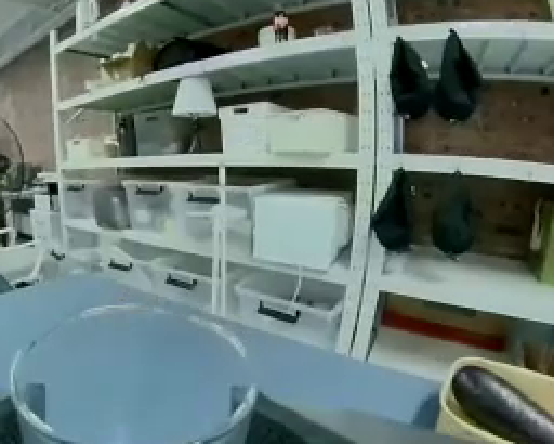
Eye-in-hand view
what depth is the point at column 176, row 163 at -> 1.50 m
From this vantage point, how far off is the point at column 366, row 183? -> 1.20 m
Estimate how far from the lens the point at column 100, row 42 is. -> 1.73 m
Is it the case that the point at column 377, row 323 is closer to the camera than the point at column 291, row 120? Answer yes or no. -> no
